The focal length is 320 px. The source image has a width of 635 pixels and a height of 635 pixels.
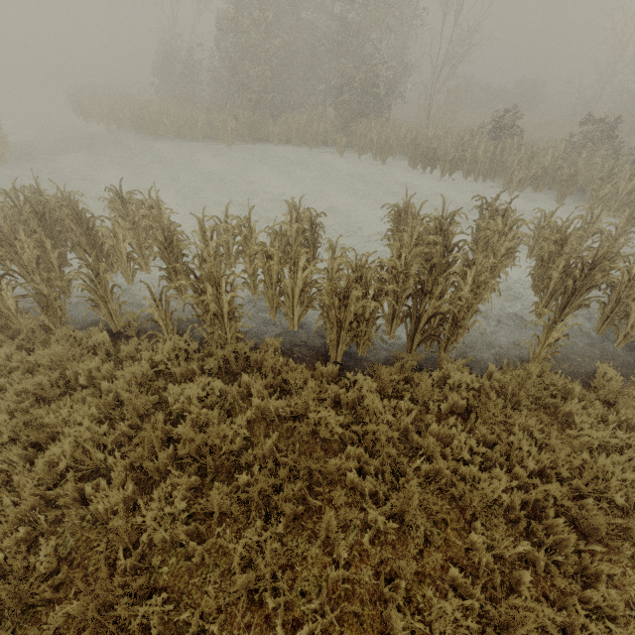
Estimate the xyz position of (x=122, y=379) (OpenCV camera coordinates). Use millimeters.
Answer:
(-3010, 957, 4902)

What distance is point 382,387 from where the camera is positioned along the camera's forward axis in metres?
5.20

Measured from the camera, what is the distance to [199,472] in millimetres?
4219

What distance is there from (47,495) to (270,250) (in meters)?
4.64

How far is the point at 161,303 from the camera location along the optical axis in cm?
542

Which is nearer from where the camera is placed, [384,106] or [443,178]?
[443,178]

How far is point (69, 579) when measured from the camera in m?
3.33

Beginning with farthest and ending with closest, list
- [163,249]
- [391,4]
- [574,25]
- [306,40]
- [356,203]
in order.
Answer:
[574,25]
[306,40]
[391,4]
[356,203]
[163,249]

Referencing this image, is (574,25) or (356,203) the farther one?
(574,25)

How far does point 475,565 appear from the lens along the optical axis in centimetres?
350

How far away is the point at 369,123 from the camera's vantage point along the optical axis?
19438 mm

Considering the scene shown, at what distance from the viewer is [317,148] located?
20484mm

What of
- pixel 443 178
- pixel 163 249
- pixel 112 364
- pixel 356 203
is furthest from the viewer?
pixel 443 178

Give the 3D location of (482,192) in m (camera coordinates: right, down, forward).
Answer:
(7.40, -5.58, 14.22)

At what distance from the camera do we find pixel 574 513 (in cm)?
367

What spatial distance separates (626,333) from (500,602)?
18.7ft

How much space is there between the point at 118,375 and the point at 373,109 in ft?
73.1

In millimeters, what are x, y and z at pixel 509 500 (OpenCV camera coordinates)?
(2251, 2146, 3723)

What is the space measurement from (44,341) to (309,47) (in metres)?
26.3

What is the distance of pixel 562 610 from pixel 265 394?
13.5ft

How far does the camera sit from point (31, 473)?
3.85 m

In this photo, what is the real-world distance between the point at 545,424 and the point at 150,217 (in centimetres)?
917

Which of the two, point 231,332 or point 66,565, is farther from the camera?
point 231,332
